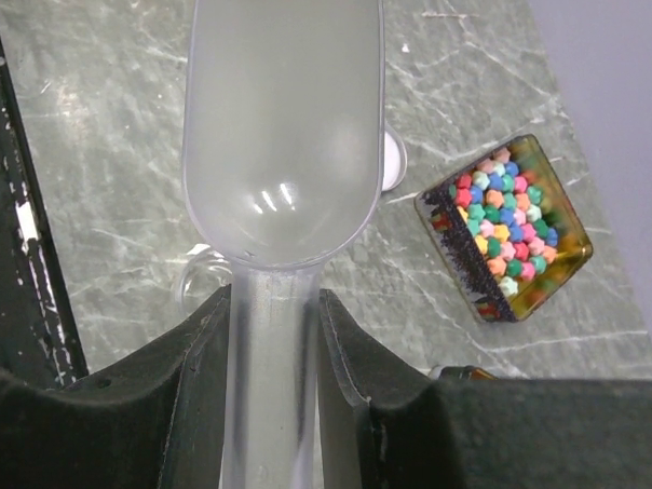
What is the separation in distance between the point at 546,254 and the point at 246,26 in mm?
553

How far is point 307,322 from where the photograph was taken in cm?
12.7

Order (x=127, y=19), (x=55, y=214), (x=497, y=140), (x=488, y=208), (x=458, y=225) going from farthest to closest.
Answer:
(x=497, y=140)
(x=488, y=208)
(x=458, y=225)
(x=127, y=19)
(x=55, y=214)

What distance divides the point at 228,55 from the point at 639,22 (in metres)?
0.674

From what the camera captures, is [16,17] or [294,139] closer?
[294,139]

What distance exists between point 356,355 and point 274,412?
4.4 cm

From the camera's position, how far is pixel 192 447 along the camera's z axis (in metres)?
0.083

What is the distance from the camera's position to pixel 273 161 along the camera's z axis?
14.4cm

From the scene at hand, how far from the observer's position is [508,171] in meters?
0.601

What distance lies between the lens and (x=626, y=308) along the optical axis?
68.5 cm

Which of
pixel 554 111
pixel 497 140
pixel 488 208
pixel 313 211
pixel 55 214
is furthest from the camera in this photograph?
pixel 554 111

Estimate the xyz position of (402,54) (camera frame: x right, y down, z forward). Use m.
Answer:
(0.092, -0.233, 0.578)

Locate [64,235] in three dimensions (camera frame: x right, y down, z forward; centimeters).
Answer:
(-21.3, -0.7, 36.4)

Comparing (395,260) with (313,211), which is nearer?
(313,211)

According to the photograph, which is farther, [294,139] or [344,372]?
[294,139]

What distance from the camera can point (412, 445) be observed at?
4.2 centimetres

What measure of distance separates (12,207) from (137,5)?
225 millimetres

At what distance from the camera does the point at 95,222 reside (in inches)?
14.84

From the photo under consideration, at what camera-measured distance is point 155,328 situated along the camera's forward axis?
0.384 m

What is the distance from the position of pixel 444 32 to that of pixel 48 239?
0.534 m

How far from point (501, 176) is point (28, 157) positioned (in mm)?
513

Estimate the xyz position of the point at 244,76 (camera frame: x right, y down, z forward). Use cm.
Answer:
(-2.6, -5.3, 14.6)

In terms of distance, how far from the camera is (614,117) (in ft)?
2.192
